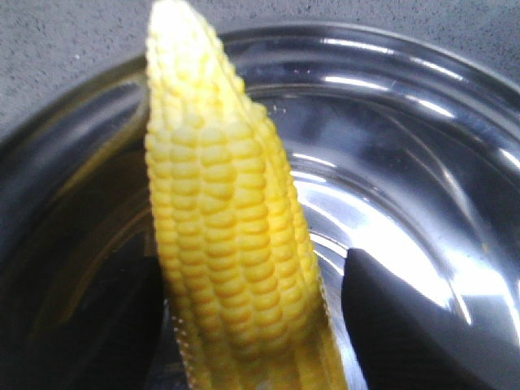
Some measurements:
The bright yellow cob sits twenty-four millimetres from the gripper's fingertips.
